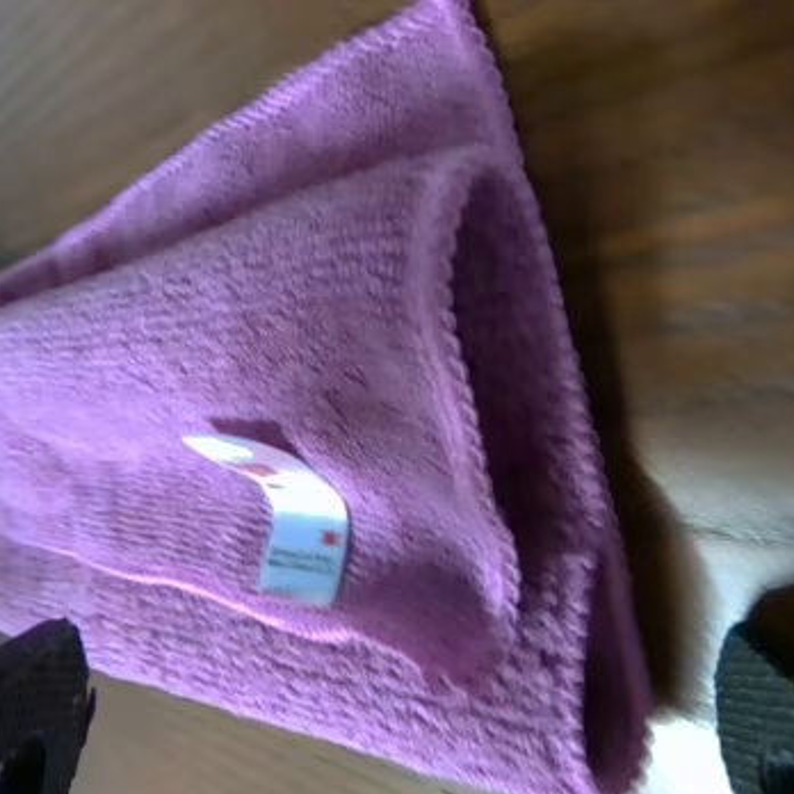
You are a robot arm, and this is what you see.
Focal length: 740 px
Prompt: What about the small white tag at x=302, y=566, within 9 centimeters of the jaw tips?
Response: Yes.

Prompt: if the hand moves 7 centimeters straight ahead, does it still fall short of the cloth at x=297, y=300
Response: No.

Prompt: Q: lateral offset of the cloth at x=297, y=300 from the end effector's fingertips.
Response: Left by 14 millimeters.

